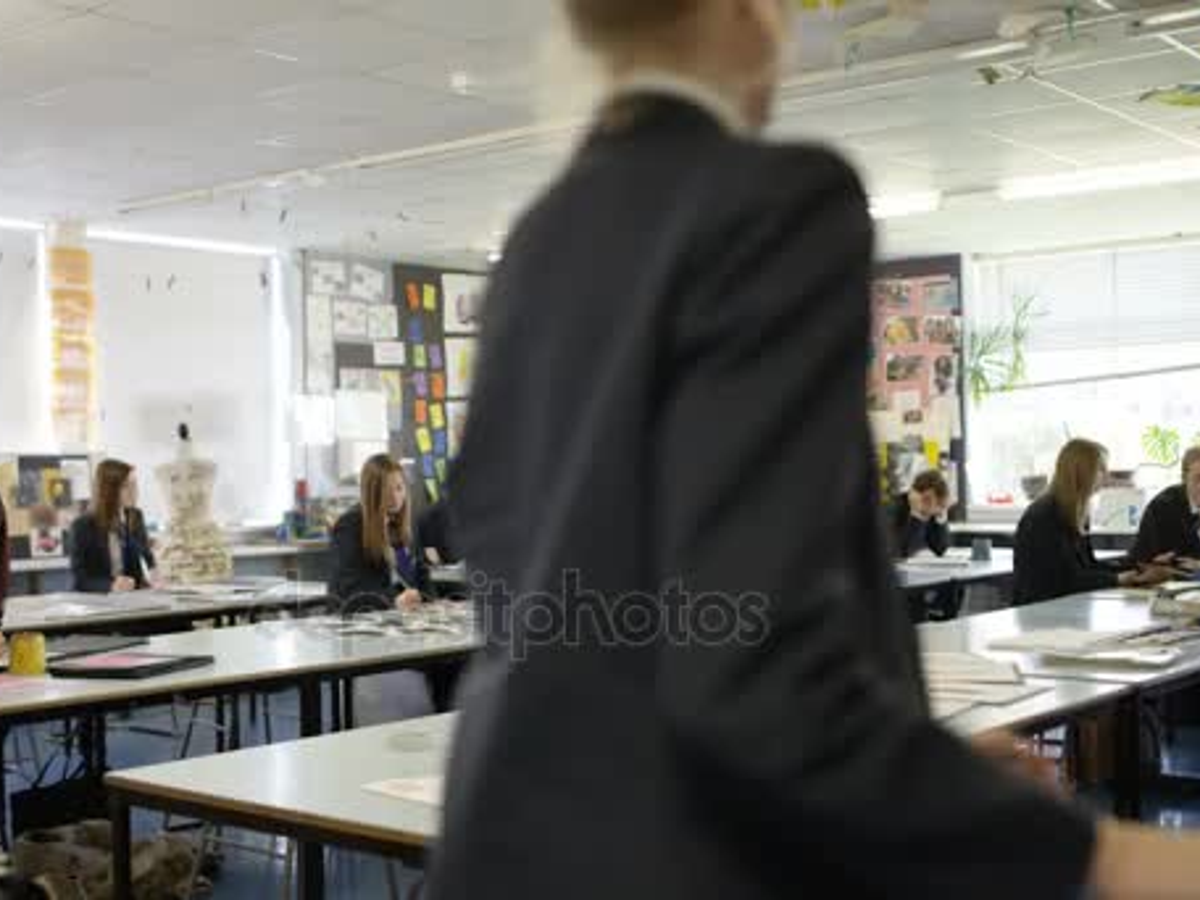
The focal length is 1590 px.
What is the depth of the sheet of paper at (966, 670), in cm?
341.8
